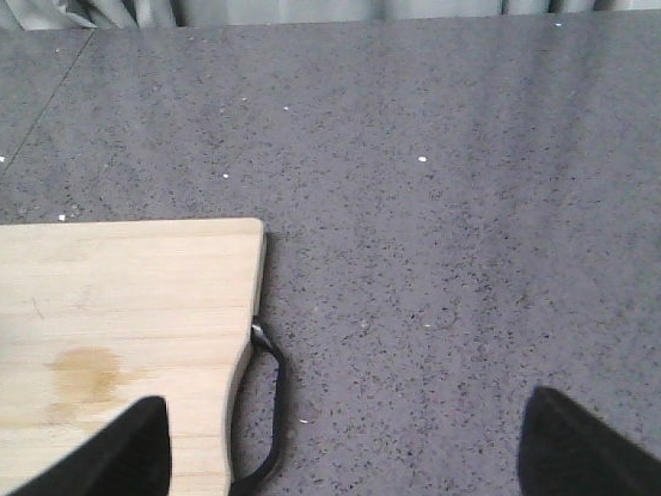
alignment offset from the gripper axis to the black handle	48 millimetres left, 117 millimetres down.
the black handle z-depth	273 millimetres.
